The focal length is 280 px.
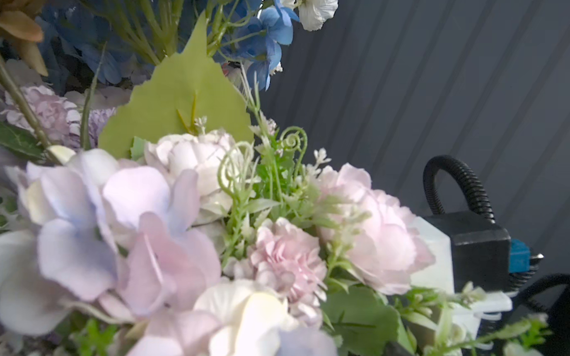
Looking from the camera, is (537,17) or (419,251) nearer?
(419,251)

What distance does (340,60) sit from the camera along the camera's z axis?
2.193 feet

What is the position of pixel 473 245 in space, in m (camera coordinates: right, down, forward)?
(0.081, 0.029, 0.136)

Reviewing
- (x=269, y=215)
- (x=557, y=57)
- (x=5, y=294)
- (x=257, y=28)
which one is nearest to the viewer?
(x=5, y=294)

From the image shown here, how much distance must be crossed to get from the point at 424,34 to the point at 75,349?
0.680 meters

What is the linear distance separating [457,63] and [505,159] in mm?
179

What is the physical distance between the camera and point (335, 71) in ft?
2.212

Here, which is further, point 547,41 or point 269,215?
point 547,41

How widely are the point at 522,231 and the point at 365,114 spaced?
331 millimetres

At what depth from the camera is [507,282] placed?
0.488ft

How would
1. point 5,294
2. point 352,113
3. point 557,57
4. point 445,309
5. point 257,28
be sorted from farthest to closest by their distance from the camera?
point 352,113
point 557,57
point 257,28
point 445,309
point 5,294

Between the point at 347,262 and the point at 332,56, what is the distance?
645 millimetres

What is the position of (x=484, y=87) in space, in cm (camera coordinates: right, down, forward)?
(33.7, -14.4, 55.7)

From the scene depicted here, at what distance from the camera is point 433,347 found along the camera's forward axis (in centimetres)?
12.4

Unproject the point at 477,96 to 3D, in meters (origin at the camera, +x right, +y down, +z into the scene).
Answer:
(0.329, -0.131, 0.561)

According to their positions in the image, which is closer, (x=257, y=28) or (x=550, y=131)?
(x=257, y=28)

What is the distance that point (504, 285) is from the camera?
14.8 cm

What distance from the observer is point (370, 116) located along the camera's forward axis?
0.644m

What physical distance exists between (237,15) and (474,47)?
0.530 m

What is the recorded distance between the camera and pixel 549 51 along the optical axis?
0.520 meters

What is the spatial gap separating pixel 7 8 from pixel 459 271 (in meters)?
0.205

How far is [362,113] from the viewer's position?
2.137ft

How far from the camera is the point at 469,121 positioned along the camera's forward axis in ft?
1.861
